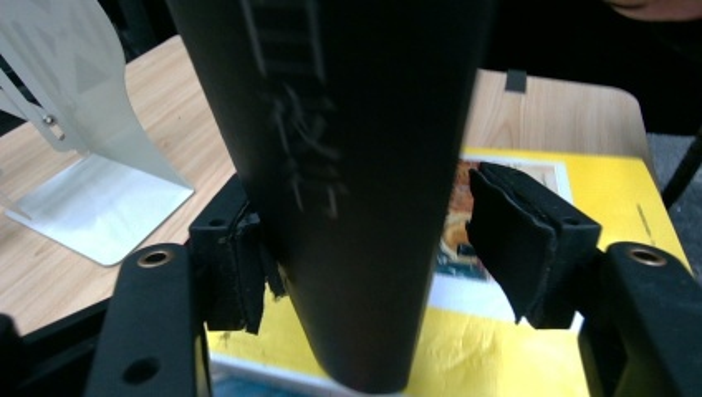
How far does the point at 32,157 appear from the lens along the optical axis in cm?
34.3

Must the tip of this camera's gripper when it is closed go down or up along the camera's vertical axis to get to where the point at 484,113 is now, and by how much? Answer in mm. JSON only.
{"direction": "up", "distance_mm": 81}

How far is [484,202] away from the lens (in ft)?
0.320

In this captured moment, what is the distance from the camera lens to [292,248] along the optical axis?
78 mm

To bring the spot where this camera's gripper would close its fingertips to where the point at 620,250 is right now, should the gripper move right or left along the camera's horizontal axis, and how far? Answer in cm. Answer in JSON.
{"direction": "right", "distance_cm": 4.7}

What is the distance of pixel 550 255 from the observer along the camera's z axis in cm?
7.3

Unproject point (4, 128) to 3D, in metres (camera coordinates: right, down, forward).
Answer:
(-1.423, -0.290, 1.465)

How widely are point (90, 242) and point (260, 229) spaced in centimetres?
25.3

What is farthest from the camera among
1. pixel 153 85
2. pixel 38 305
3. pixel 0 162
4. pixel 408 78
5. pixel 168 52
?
pixel 168 52

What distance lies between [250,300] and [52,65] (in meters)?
0.292

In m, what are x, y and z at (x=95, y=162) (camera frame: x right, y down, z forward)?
(-0.236, -0.033, 0.329)

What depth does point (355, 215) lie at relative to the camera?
0.246 feet

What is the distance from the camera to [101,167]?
32.4 centimetres

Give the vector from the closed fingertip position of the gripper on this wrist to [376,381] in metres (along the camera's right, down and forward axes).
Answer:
(0.004, 0.069, 0.019)

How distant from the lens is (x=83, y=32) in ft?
0.716

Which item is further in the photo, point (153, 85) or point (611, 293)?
point (153, 85)

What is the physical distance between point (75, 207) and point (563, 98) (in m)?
0.466

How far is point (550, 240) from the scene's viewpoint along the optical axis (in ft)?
0.239

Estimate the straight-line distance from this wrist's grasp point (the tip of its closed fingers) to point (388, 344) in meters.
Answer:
0.050

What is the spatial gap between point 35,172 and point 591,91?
553mm

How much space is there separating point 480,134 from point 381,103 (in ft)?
0.988

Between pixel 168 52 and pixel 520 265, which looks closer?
pixel 520 265

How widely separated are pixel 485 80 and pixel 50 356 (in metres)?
0.425

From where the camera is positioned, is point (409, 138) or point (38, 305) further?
point (38, 305)

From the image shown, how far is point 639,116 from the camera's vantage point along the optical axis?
346 mm

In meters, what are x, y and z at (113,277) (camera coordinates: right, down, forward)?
(-0.163, 0.054, 0.245)

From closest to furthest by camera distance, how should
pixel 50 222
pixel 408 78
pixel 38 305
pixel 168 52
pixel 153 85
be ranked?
1. pixel 408 78
2. pixel 38 305
3. pixel 50 222
4. pixel 153 85
5. pixel 168 52
